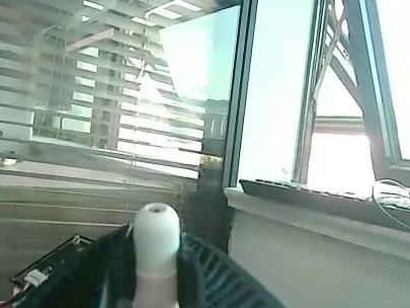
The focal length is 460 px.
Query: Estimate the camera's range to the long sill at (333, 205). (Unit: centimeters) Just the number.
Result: 57.0
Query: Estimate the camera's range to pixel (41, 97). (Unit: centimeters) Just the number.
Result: 64.5
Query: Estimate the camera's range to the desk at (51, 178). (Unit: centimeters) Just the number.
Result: 66.6
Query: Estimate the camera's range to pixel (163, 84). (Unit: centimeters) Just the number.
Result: 75.6
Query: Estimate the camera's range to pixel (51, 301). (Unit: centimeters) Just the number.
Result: 9.5
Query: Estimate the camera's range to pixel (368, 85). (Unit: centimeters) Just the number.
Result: 95.1
